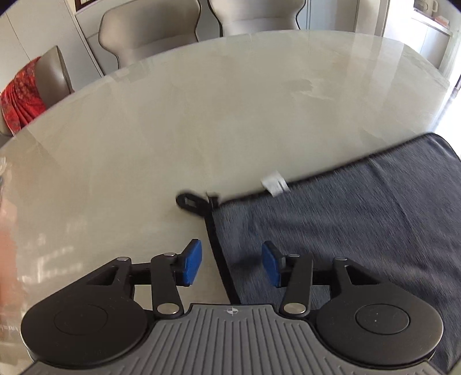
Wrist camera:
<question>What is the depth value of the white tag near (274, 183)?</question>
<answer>Around 0.160 m.</answer>
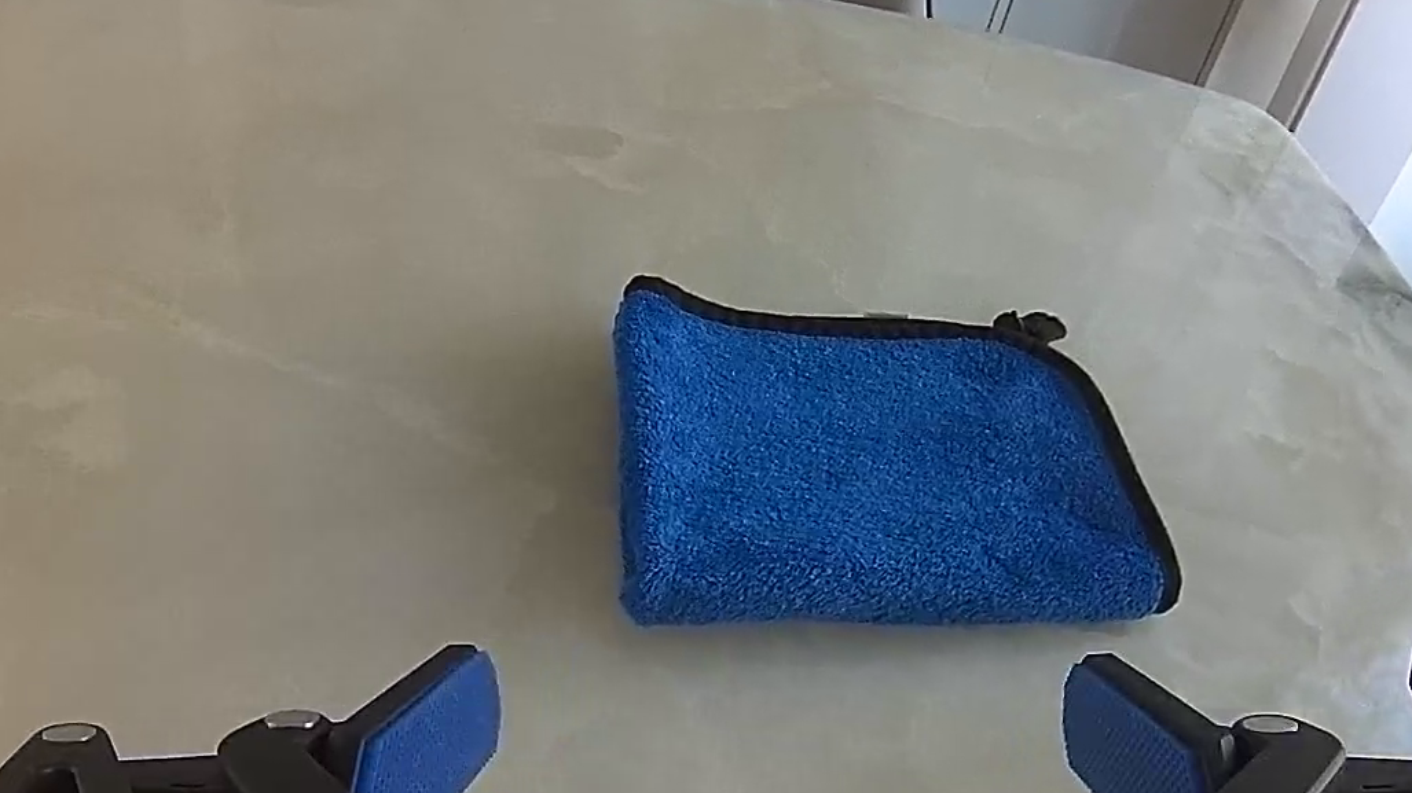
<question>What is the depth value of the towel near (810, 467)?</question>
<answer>Around 0.359 m.</answer>
